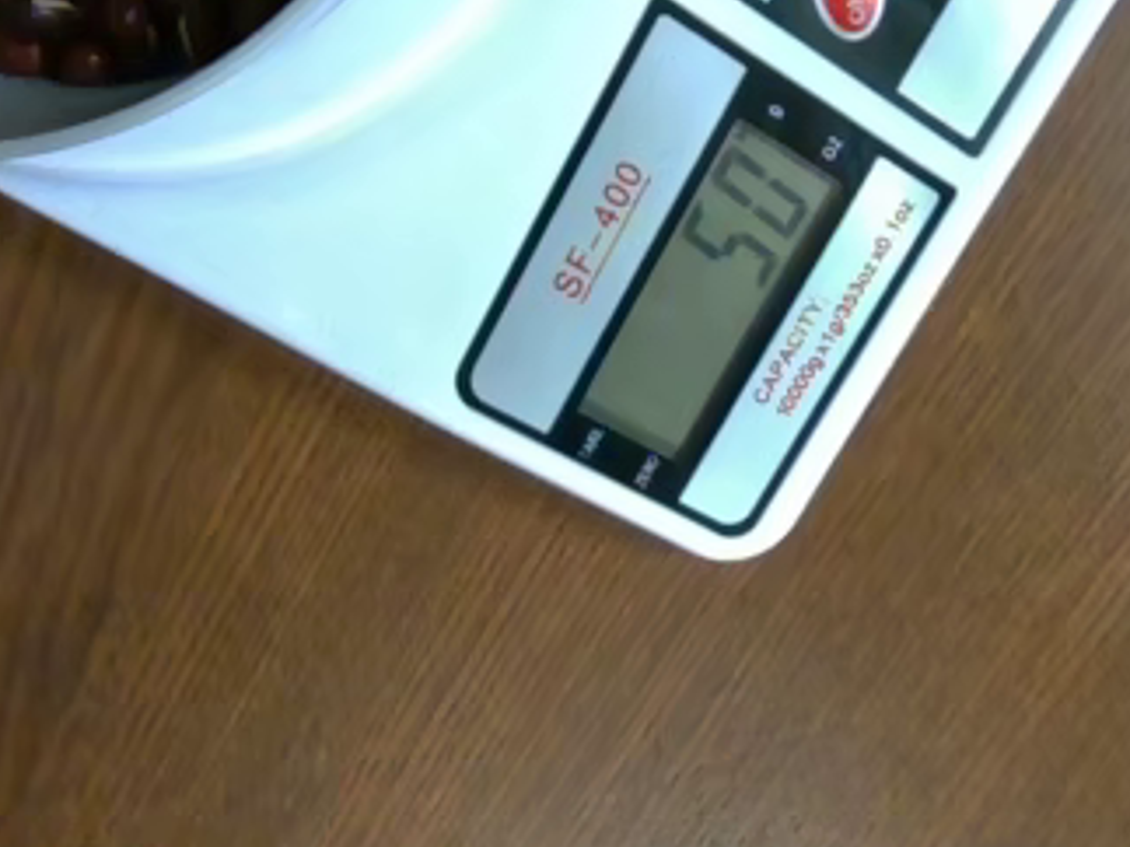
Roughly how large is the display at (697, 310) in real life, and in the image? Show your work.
Real span ~ 5.1 cm
Opposite edges: (624, 431), (793, 153)
Apparent span = sqrt((793 - 624)**2 + (431 - 153)**2) = 325 px
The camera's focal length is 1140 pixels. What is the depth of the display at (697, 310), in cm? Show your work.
Distance = focal length * real span / apparent span = 1140 * 5.1 / 325 = 17.9 cm
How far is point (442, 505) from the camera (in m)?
0.209
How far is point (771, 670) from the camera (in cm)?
22.2
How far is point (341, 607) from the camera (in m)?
0.213
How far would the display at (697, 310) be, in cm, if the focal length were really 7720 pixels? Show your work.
Distance = focal length * real span / apparent span = 7720 * 5.1 / 325 = 121.1 cm
